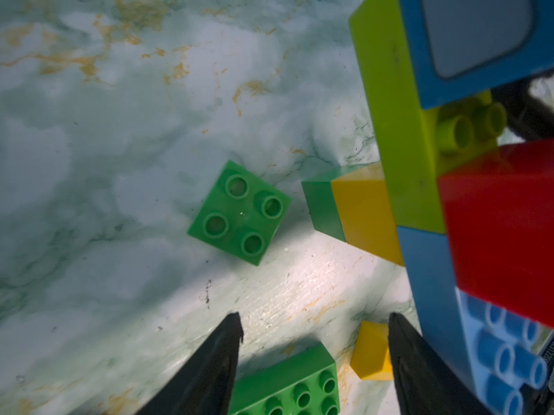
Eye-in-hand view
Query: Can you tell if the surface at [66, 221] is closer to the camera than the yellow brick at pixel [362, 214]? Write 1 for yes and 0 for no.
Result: 0
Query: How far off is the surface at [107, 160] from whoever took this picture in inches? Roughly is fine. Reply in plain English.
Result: 5 in.
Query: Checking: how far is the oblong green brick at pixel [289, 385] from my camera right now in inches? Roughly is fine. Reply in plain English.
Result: About 5 in.
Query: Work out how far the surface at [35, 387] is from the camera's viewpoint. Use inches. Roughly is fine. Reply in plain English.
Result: Estimated at 5 in.
